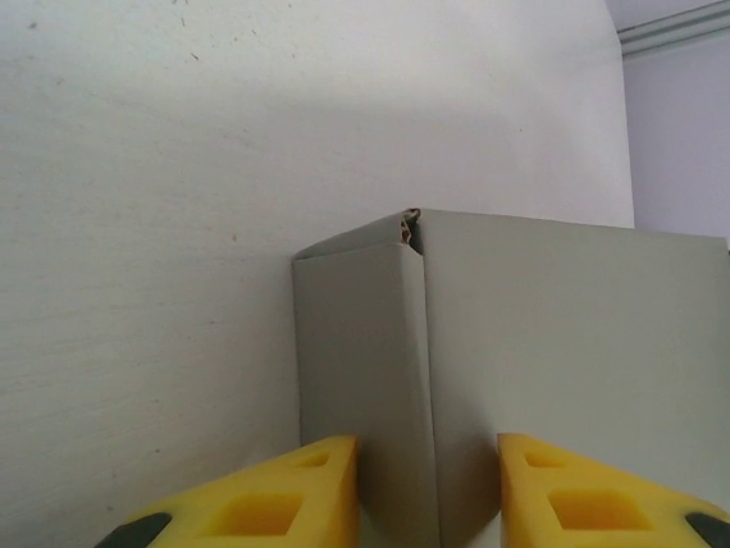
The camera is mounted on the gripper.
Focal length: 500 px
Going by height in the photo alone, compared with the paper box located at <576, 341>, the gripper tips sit lower.
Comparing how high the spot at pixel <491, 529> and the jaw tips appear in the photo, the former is lower.
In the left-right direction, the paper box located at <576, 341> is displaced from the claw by 4 centimetres right.
